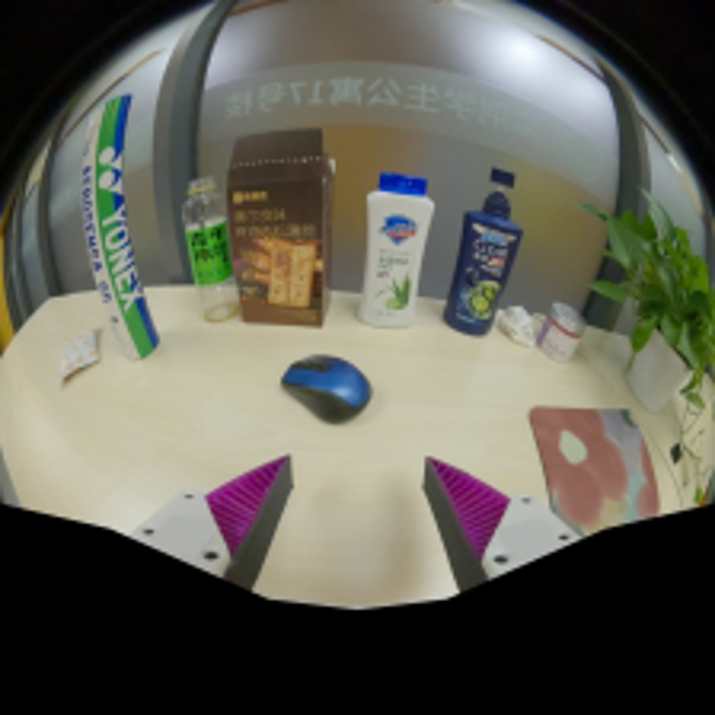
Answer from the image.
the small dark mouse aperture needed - 50 mm.
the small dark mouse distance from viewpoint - 247 mm.
